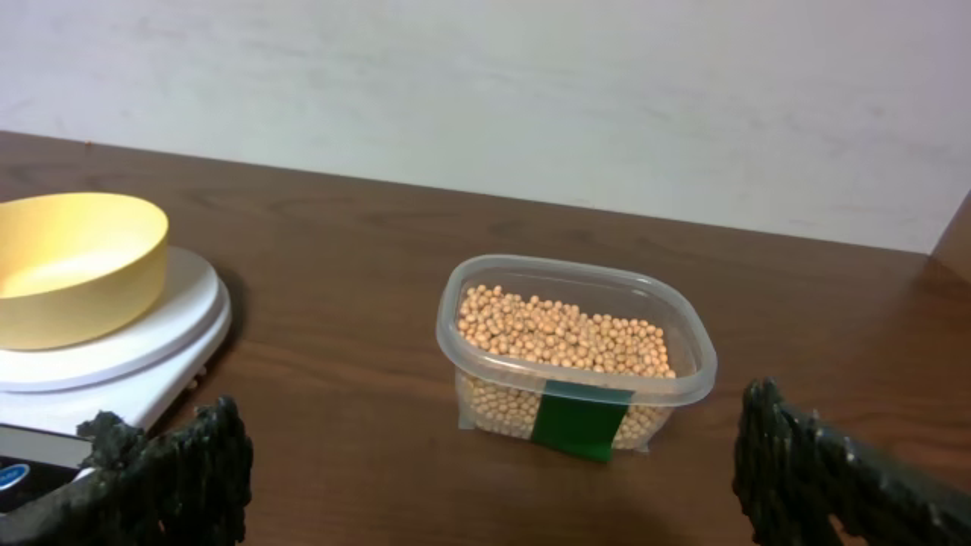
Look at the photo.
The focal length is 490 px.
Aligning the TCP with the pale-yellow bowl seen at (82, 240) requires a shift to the left.
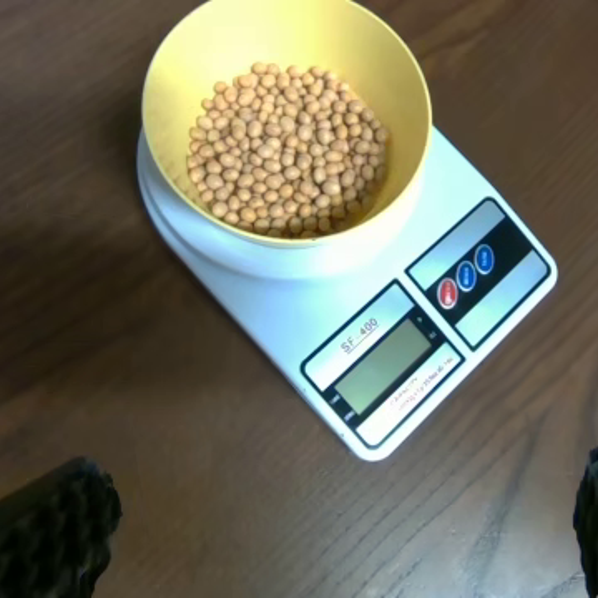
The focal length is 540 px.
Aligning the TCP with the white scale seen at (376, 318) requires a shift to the right.
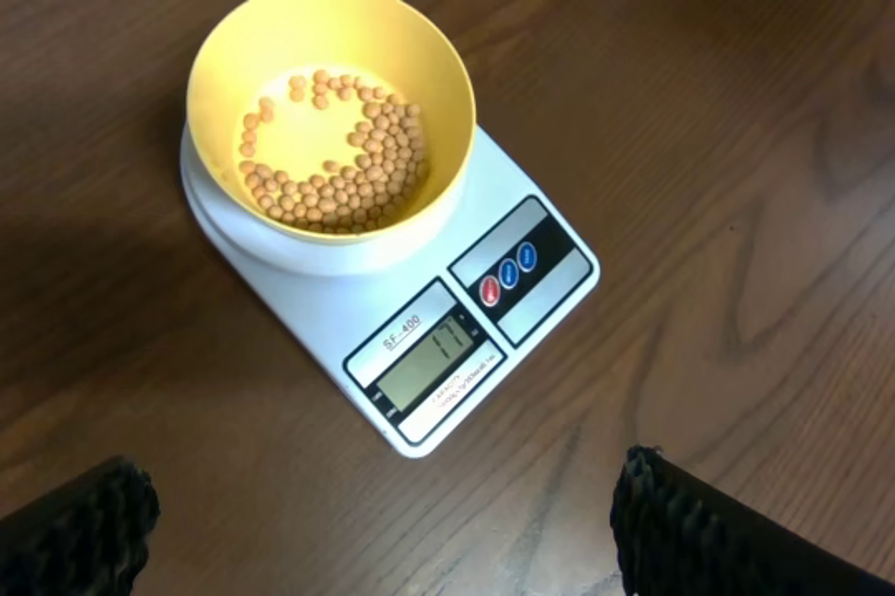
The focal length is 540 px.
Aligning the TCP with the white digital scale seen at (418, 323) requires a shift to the right.
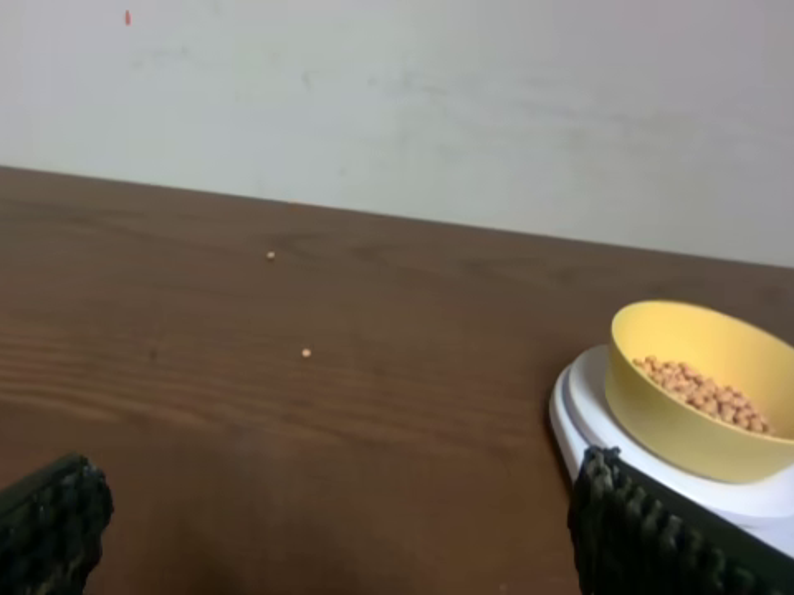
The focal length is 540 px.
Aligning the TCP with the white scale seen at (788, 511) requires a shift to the right.
